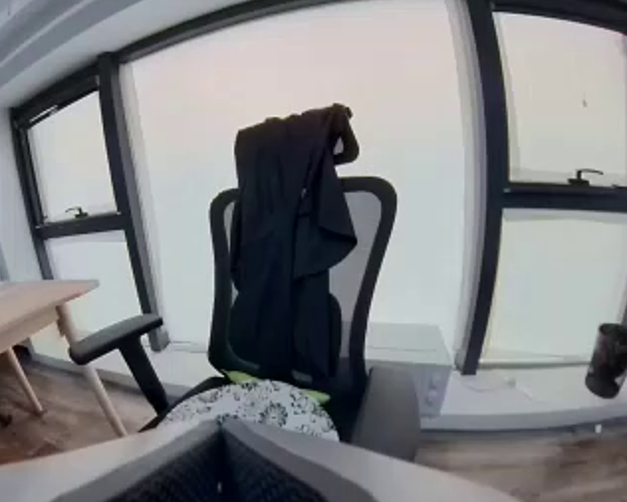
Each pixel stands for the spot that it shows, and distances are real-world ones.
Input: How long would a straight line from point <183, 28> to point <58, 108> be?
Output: Roughly 93.3 centimeters in a straight line.
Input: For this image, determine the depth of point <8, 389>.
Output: Somewhere near 107.1 centimeters.
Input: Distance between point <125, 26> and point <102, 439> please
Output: About 189.8 centimeters apart.
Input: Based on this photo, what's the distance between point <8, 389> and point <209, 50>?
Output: Close to 225.5 centimeters.
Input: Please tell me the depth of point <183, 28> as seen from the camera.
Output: I'd say 114.0 centimeters.
